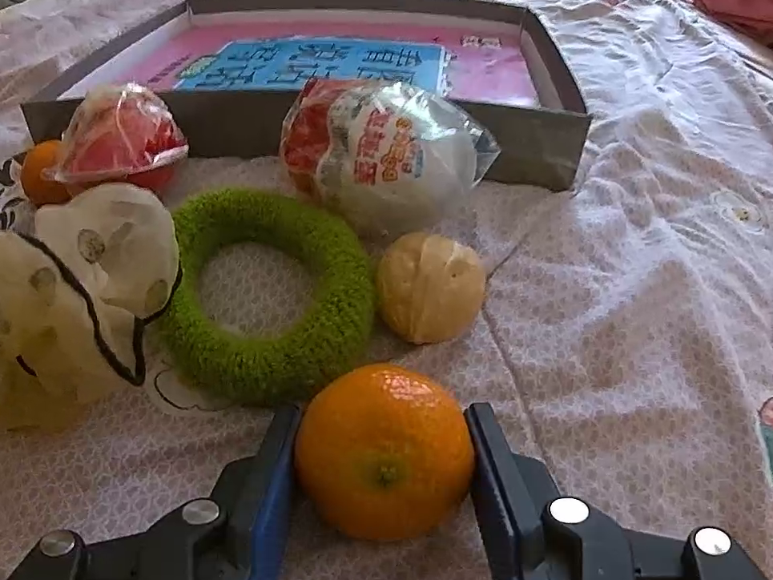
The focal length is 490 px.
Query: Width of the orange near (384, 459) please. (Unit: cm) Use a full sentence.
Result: The real width of the orange near (384, 459) is roughly 3.7 cm.
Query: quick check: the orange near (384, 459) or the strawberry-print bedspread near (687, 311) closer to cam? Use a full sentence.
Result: The nearer to the camera, of the orange near (384, 459) and the strawberry-print bedspread, is the orange.
